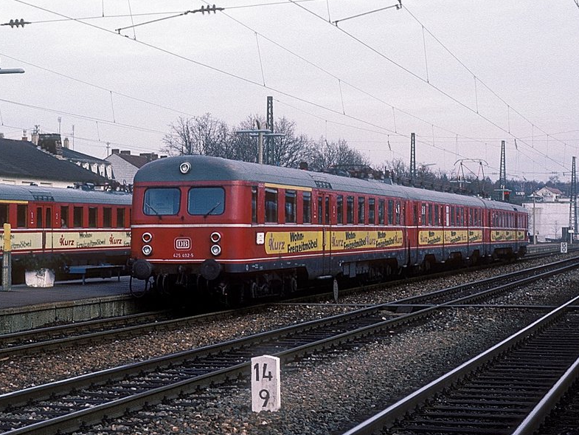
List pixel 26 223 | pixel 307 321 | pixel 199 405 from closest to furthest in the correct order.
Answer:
pixel 199 405
pixel 307 321
pixel 26 223

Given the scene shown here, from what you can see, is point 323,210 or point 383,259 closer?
point 323,210

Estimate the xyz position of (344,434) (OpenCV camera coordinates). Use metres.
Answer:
(0.45, 1.78, 8.27)

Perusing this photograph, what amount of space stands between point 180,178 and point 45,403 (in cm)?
1006

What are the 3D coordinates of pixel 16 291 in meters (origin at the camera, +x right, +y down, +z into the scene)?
(-6.40, 1.73, 23.39)

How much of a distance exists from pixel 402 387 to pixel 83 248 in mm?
20582

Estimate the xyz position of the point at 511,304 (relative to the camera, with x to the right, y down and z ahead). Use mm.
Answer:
(5091, 2002, 23434)

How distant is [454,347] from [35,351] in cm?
638

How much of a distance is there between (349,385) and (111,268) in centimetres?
2114

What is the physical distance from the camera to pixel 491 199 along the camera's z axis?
4691 cm

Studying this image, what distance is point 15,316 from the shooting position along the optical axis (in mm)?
17953

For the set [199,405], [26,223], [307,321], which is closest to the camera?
[199,405]

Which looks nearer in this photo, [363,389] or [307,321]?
[363,389]

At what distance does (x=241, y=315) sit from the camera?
2011 centimetres

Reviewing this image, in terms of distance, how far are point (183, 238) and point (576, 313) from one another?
8610mm

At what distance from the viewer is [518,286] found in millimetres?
30660

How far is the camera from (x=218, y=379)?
38.9 feet

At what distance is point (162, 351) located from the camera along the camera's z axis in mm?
14678

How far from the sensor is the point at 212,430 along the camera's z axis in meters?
9.12

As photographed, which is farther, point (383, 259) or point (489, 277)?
point (489, 277)

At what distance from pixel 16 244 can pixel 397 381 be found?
17908mm

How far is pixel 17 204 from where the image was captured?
1094 inches

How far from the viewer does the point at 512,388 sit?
11.7m
